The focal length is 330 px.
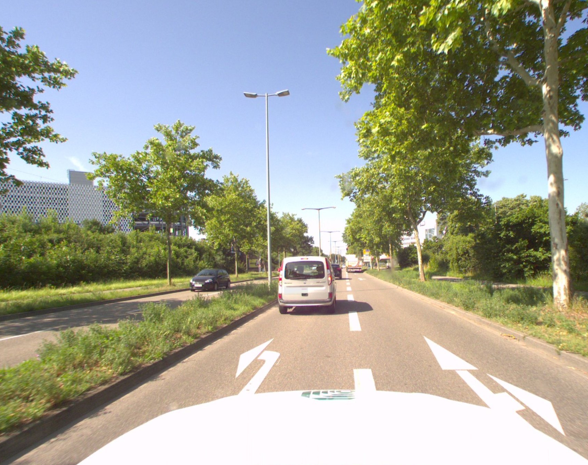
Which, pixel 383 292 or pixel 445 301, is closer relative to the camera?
pixel 445 301

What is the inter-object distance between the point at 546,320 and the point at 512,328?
0.91 metres

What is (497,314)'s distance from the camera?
24.3ft

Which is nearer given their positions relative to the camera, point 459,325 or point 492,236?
point 459,325

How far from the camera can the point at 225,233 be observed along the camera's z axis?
38323mm

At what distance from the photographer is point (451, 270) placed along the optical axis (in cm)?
3744

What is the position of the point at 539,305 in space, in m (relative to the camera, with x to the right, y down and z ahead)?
(6.40, 1.85, 8.03)

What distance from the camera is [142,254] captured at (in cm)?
4331

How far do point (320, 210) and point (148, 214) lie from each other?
3284 centimetres

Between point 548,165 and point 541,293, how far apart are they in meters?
4.71

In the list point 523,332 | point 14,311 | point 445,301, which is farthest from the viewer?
point 14,311

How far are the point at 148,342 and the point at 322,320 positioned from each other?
14.8 feet

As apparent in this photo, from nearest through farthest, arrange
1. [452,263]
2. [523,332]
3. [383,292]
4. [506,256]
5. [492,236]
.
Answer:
[523,332] → [383,292] → [506,256] → [492,236] → [452,263]

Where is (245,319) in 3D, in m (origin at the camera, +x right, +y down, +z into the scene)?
(-1.32, 2.39, 9.28)

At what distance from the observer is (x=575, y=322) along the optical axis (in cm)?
579

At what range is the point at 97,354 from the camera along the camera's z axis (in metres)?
4.81

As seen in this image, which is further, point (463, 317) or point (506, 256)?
point (506, 256)

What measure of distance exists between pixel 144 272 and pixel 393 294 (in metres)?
32.9

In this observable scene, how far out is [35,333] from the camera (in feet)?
28.6

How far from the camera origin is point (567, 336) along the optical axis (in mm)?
5271

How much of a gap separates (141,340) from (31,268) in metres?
27.1

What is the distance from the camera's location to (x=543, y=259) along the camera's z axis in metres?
20.0

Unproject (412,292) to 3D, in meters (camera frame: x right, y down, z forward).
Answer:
(5.83, 2.91, 15.76)
